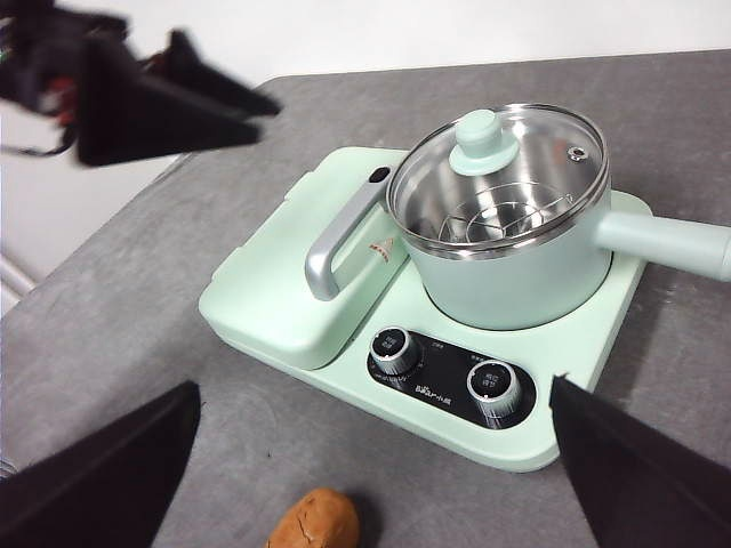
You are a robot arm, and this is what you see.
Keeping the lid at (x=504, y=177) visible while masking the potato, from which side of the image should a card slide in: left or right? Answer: left
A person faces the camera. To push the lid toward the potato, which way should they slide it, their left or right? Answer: right
